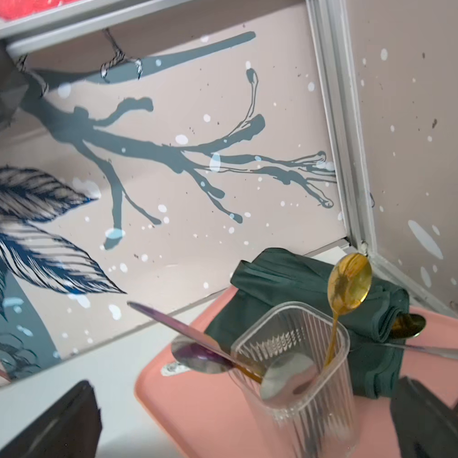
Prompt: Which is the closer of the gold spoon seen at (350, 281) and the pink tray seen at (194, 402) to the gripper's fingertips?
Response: gold spoon

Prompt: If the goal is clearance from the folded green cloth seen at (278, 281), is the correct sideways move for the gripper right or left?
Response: left

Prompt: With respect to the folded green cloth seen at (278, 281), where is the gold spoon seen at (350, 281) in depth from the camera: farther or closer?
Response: closer

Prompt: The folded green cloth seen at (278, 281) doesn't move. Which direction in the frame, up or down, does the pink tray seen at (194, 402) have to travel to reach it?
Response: up

